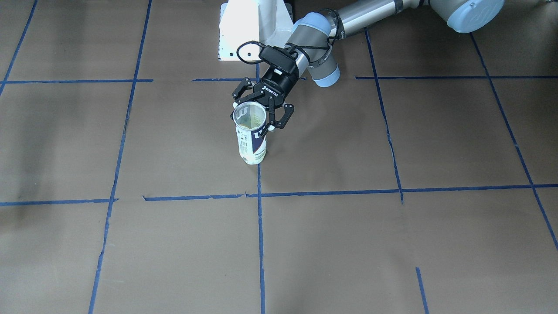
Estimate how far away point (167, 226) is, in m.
0.79
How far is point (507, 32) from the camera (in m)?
1.13
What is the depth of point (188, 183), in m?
0.84
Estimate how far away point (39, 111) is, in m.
0.91
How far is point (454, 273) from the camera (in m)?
0.77
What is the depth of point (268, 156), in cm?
88.0
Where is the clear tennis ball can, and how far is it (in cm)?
(250, 117), 76.4 cm
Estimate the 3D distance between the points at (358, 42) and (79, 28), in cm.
98.7
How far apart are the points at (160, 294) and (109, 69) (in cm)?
71.7
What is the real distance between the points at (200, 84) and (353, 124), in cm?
50.5
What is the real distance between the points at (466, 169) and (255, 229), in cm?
64.5
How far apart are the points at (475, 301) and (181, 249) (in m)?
0.75
